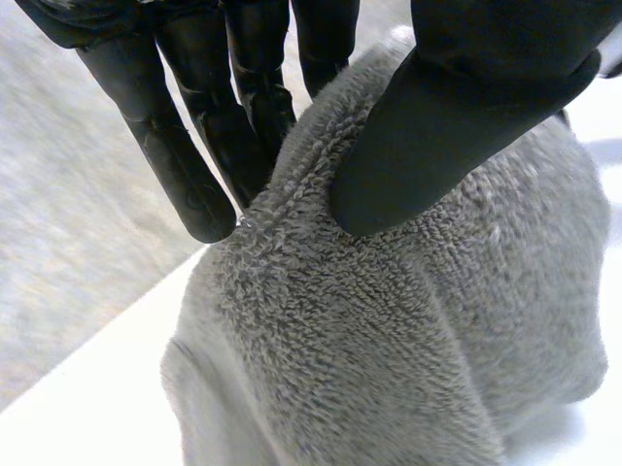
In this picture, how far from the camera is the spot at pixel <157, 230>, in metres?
0.712 metres.
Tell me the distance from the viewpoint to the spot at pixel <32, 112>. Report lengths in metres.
0.581 metres.
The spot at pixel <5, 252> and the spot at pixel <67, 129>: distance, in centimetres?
21.3 centimetres.
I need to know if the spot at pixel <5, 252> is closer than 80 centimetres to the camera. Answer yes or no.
Yes.
